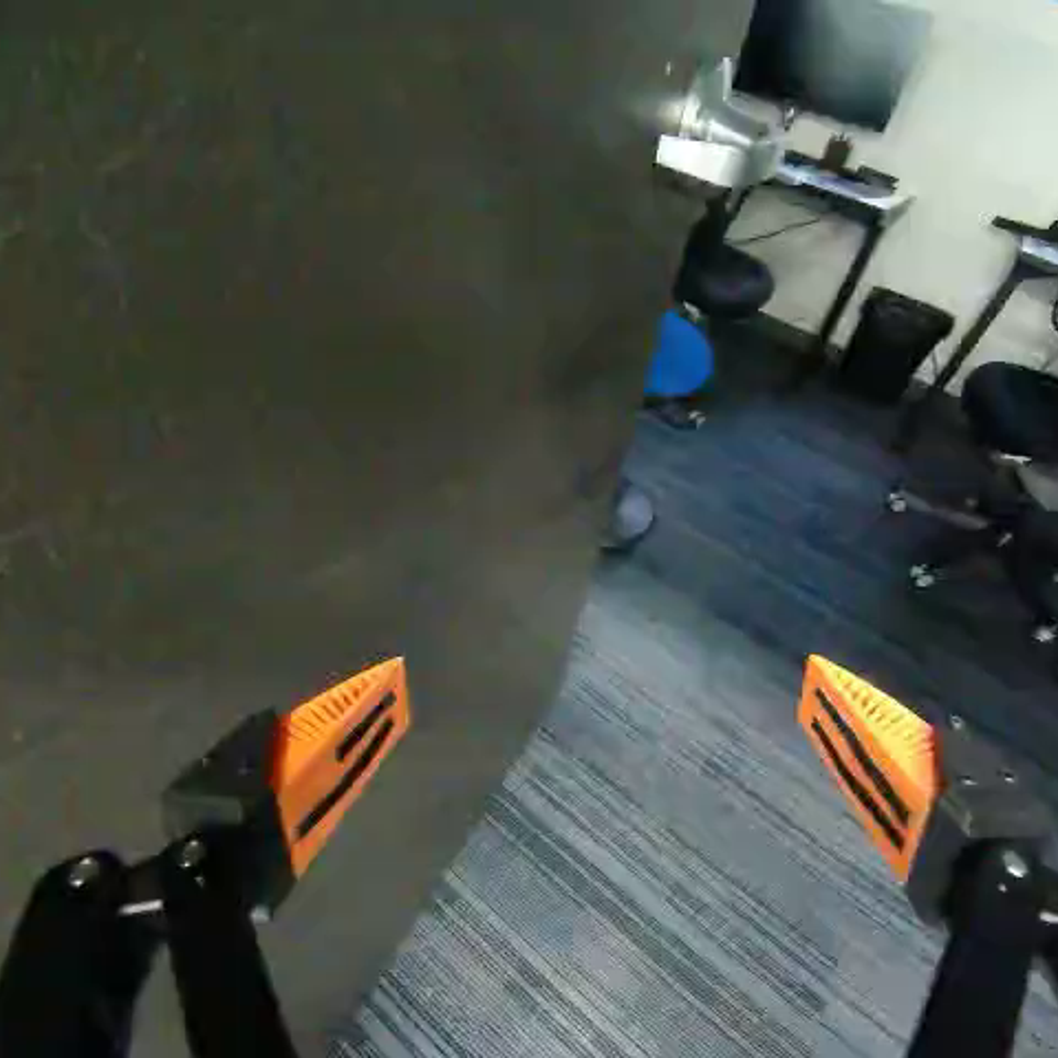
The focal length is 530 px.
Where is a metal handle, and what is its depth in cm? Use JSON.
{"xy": [726, 124], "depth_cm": 34.9}
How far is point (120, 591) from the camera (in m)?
0.161
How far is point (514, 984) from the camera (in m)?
0.817
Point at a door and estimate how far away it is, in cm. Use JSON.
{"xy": [265, 333], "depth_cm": 16.4}
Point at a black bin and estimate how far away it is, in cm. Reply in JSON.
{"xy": [893, 347], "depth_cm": 230.8}
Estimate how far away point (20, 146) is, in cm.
9.9
